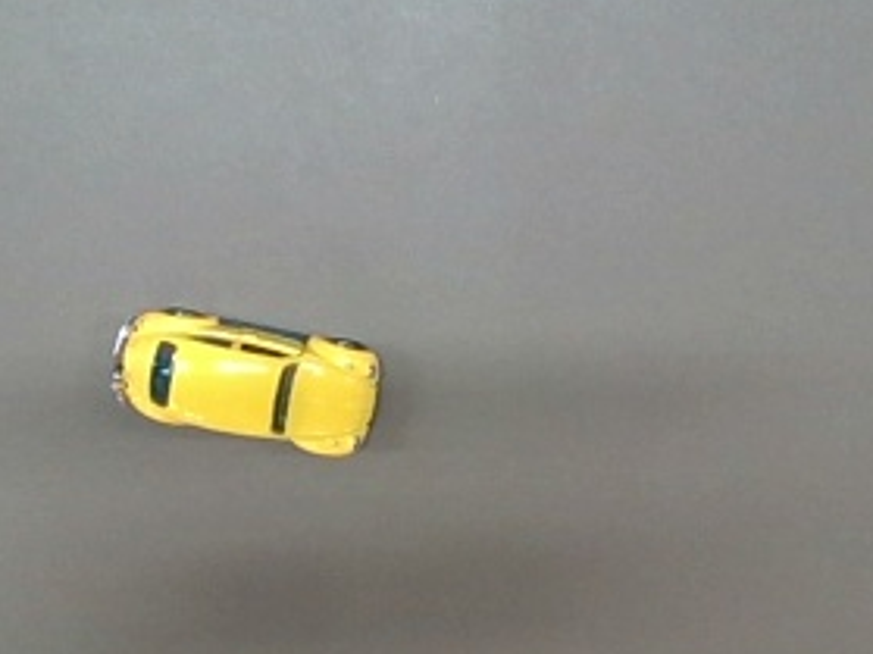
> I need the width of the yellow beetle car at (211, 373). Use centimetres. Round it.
4 centimetres
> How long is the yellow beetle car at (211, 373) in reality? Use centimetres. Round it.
11 centimetres
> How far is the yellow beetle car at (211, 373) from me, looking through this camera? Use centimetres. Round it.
49 centimetres
